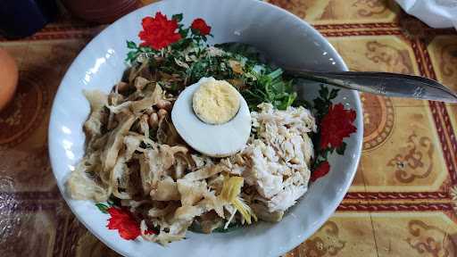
Straight-line distance, the egg yolk at (x=216, y=102) to the boiled egg half at (x=212, y=118): 1.0 centimeters.
The vector from pixel (x=135, y=218) to pixel (x=316, y=54) has a length of 15.2 centimeters.
Relative to the camera, the boiled egg half at (x=212, y=118) sits at a depth of 35.6 centimeters.
The actual distance between pixel (x=306, y=87) and pixel (x=157, y=27) is close to 10.6 centimeters.
